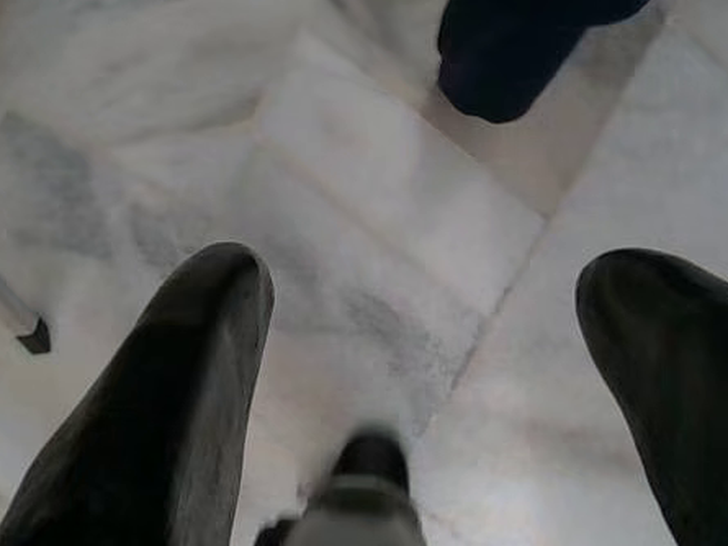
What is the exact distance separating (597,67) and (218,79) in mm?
367

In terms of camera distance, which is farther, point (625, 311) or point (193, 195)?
point (193, 195)

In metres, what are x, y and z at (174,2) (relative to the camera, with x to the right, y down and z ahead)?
(-0.194, -0.276, 0.657)

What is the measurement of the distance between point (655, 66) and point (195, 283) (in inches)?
25.96

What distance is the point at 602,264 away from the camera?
0.335 ft

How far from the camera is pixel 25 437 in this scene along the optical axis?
0.628 m

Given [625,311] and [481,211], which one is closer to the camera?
[625,311]

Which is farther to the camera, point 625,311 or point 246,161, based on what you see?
point 246,161

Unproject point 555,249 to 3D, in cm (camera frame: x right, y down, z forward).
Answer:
(17.7, -2.2, 63.0)

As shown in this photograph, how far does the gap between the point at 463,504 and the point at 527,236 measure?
0.254 meters

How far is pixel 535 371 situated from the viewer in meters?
0.624

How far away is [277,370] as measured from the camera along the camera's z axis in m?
0.627

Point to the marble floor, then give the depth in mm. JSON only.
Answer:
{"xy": [290, 164], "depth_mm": 642}

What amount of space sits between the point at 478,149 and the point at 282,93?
19.8 cm

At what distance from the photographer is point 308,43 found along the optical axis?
2.130 feet

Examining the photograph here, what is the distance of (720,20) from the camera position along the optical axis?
0.640 metres

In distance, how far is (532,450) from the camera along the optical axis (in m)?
0.621

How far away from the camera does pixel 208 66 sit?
2.135 feet
